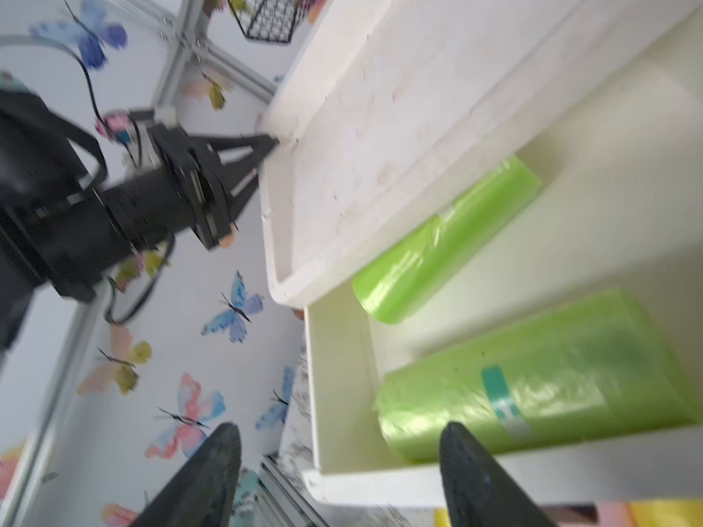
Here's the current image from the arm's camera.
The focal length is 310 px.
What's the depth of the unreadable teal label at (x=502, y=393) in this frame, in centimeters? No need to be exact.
14

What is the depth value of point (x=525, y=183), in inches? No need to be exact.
7

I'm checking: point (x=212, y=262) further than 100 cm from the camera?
Nope

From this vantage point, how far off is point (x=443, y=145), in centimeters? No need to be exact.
14

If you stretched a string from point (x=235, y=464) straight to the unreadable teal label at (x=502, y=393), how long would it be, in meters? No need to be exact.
0.11

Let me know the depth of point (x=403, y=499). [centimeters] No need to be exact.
14

